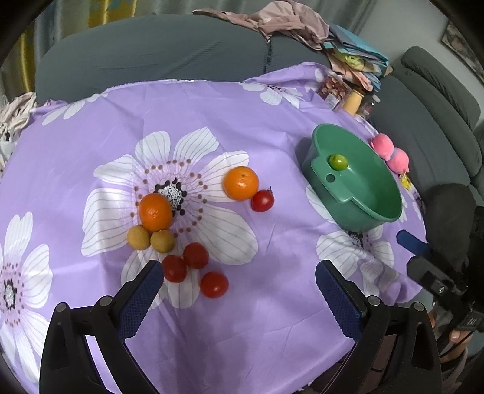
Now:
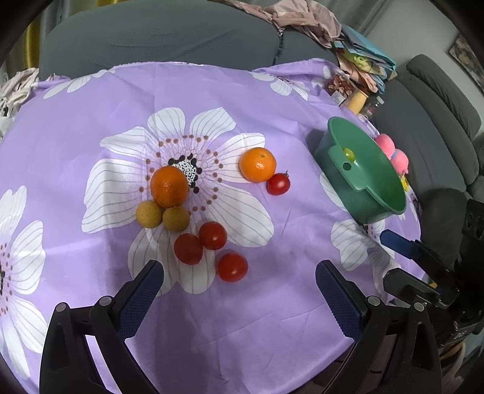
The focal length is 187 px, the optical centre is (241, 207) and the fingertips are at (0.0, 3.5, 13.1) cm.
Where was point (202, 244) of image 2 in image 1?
[186, 263]
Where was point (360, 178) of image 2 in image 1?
[346, 188]
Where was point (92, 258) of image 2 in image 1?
[91, 277]
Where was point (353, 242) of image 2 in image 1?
[342, 255]
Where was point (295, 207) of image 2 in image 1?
[280, 223]
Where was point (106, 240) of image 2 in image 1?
[102, 262]
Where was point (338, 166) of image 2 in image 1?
[321, 179]
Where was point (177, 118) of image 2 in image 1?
[162, 143]
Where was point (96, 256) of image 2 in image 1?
[94, 276]
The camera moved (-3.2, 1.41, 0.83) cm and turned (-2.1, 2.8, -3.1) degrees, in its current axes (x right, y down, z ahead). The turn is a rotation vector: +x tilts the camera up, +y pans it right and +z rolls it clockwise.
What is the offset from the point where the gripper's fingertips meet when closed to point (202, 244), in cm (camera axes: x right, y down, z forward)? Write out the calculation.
In image 1: (186, 263)
Lens distortion: too large to triangulate
Depth by eye ≈ 17.4 cm
Right of the camera = (x - centre x) * depth / focal length = (202 - 241) * 17.4 / 187 = -3.6 cm
Down from the camera = (y - centre y) * depth / focal length = (244 - 207) * 17.4 / 187 = 3.4 cm
Offset = (right, down, depth) - fingertips = (-3.6, 3.4, 17.4) - (0.0, 3.5, 13.1) = (-3.6, -0.1, 4.3) cm
Between the fingers? no
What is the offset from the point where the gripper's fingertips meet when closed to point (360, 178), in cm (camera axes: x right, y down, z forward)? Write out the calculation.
In image 1: (346, 188)
Lens distortion: too large to triangulate
Depth by eye ≈ 20.1 cm
Right of the camera ≈ 15.1 cm
Down from the camera ≈ -3.7 cm
Offset = (right, down, depth) - fingertips = (15.1, -3.7, 20.1) - (0.0, 3.5, 13.1) = (15.1, -7.2, 7.0) cm
Between the fingers? no
